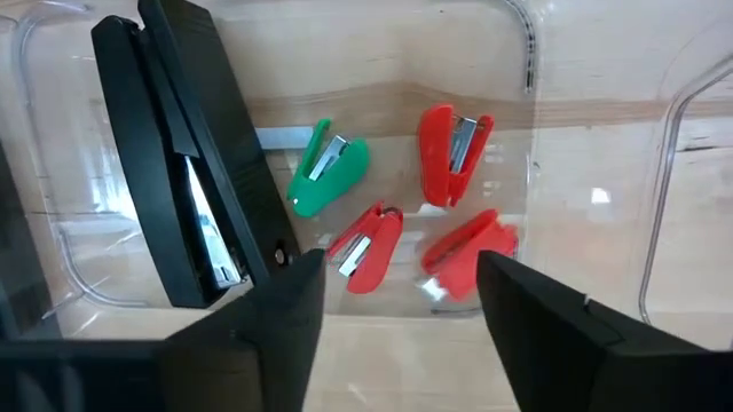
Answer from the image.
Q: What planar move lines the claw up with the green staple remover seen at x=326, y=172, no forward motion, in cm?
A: left by 2.7 cm, up by 1.8 cm
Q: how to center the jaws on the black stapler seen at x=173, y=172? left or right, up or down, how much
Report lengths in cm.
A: left by 8.6 cm, up by 2.0 cm
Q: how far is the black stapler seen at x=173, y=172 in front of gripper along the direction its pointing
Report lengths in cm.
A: about 4.3 cm
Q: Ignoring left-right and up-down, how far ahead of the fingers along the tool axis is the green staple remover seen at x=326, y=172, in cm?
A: about 4.9 cm
